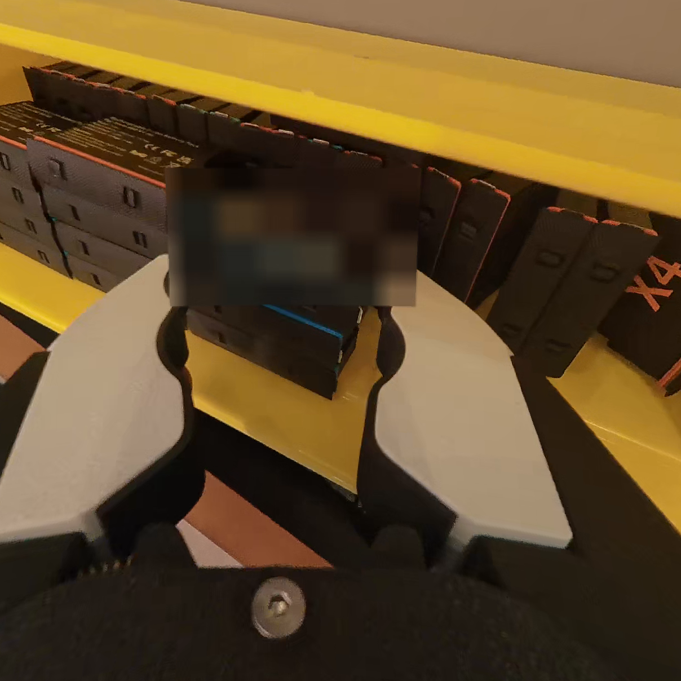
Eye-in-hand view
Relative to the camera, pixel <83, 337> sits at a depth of 8.7 centimeters.
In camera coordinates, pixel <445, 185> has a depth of 13.0 centimeters.
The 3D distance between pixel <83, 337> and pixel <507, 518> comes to 8.1 centimeters.
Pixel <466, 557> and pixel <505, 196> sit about 9.3 centimeters from each other.
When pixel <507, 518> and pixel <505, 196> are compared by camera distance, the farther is pixel <505, 196>.
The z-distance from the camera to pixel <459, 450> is 7.7 centimeters.
